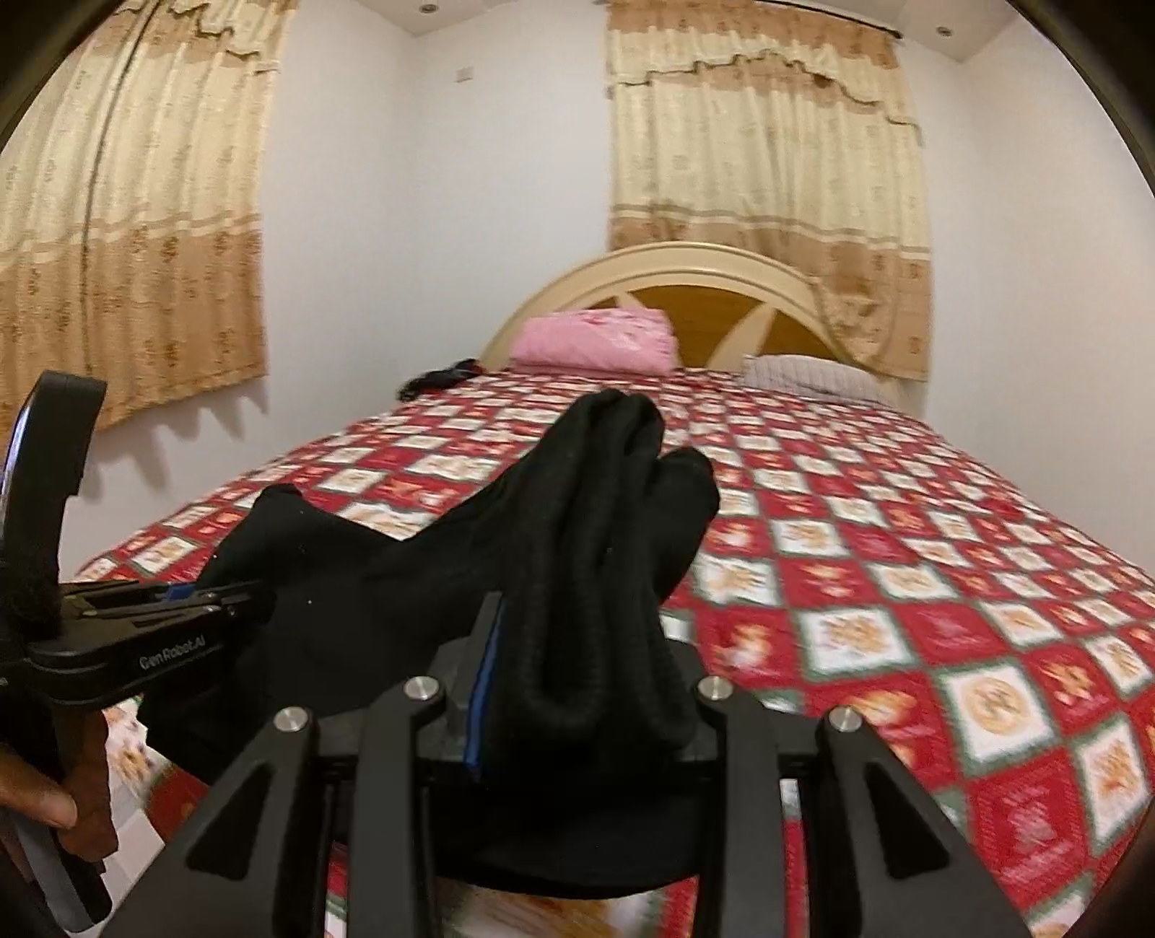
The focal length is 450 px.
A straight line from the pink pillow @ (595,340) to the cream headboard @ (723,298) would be 0.58 m long.
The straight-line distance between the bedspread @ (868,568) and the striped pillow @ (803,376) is 1.17 m.
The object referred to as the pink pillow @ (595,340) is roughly 0.55 m long.
